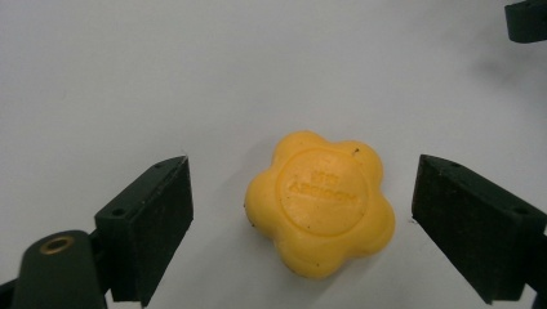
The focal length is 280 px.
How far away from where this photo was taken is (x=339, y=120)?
0.171m

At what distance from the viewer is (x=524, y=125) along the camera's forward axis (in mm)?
167

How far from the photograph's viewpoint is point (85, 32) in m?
0.209

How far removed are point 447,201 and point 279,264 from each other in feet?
0.275

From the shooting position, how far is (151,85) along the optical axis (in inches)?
7.31

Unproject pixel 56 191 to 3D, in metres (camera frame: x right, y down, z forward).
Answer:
(-0.122, 0.020, 0.156)

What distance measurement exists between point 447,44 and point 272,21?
4.93 inches

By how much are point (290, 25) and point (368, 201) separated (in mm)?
149

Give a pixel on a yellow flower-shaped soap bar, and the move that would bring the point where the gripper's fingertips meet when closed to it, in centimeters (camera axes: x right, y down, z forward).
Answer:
(320,204), offset (1.0, 1.3, 0.1)

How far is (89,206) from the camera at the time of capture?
15.2 cm

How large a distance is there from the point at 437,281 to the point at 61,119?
233mm

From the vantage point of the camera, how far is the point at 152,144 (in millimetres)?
167

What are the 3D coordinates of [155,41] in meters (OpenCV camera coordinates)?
(-0.086, -0.082, 0.203)

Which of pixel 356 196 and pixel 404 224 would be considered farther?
pixel 404 224

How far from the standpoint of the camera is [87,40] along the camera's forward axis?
205mm

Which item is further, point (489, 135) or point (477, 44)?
point (477, 44)

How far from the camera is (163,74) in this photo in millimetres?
190

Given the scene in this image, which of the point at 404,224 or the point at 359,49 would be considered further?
the point at 359,49
